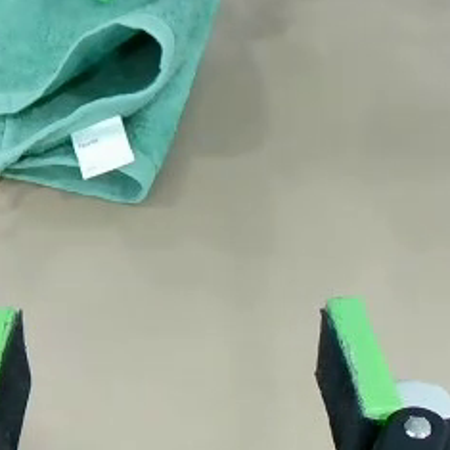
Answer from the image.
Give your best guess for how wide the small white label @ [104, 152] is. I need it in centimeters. Probably around 3.2 cm.
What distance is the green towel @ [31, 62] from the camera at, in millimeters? Somewhere near 480 mm.
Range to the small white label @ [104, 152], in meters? Its depth is about 0.420 m.
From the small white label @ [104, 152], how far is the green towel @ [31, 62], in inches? Close to 4.1 in.
